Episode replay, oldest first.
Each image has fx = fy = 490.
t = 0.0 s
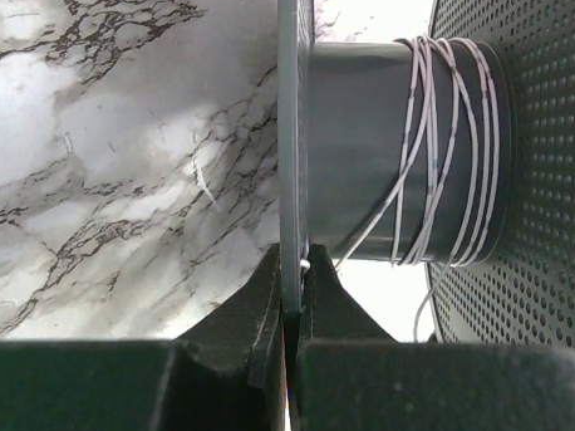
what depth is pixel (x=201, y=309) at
23.9 cm.

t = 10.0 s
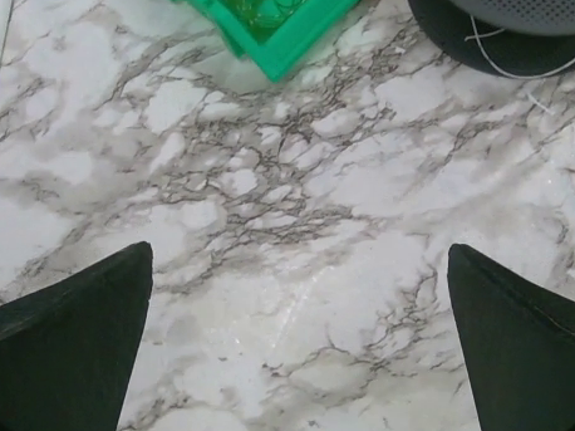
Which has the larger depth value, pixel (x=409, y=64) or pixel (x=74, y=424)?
Pixel (x=409, y=64).

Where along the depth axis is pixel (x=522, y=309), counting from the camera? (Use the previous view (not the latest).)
13.1 cm.

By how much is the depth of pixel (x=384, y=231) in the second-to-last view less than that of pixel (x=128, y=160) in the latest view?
28.0 cm.

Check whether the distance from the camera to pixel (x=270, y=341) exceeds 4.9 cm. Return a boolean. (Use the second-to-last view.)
True

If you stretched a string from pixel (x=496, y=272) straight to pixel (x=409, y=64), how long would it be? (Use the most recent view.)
32.5 cm.

